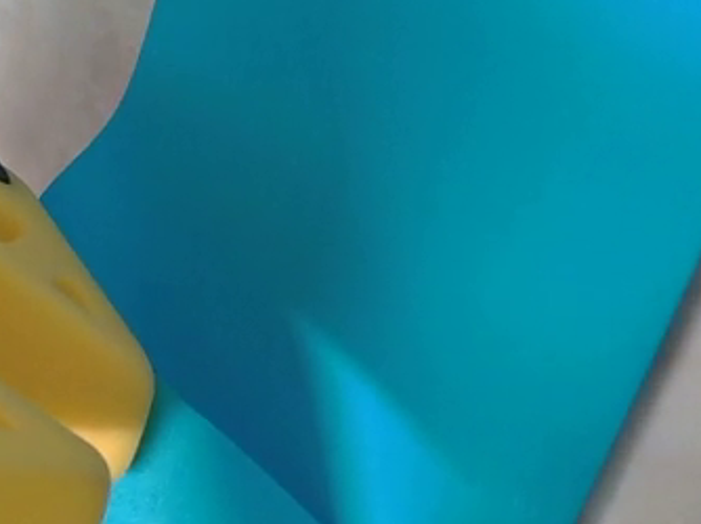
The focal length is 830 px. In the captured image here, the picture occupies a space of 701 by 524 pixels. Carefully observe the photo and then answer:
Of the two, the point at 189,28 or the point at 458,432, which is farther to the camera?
the point at 189,28

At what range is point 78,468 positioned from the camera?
0.218 feet

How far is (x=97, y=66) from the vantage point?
0.141 meters

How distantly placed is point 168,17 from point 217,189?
0.095ft

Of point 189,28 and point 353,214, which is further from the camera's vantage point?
point 189,28

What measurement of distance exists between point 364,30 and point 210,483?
2.43 inches

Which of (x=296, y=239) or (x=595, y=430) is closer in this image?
(x=595, y=430)

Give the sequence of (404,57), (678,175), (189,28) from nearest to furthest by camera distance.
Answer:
(678,175) → (404,57) → (189,28)

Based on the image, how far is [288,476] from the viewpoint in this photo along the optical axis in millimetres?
103

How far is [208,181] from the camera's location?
0.118 meters

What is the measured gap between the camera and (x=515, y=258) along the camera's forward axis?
3.38 inches

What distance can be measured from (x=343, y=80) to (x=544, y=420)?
0.048 metres

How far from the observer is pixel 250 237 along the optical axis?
11.2cm

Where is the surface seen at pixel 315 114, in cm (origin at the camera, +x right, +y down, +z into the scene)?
(-0.4, -1.8, 10.6)

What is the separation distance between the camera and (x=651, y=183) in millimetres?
78

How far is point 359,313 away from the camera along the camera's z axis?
0.323 feet

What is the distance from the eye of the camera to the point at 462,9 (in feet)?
0.306

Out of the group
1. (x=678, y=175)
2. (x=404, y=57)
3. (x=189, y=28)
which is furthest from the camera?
(x=189, y=28)

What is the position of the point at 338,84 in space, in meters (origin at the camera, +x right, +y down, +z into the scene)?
(-0.001, -0.021, 0.104)

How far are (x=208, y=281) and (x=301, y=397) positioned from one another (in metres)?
0.024

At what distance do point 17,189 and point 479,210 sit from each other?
5.5 cm

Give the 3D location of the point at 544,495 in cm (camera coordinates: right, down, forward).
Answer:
(2.0, 2.4, 8.1)

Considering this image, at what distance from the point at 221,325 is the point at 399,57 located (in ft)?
0.141
